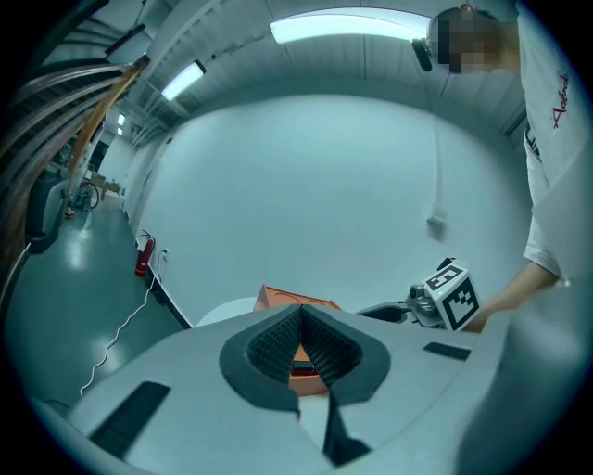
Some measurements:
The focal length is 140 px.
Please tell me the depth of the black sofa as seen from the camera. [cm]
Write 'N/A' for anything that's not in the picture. N/A
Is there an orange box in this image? Yes
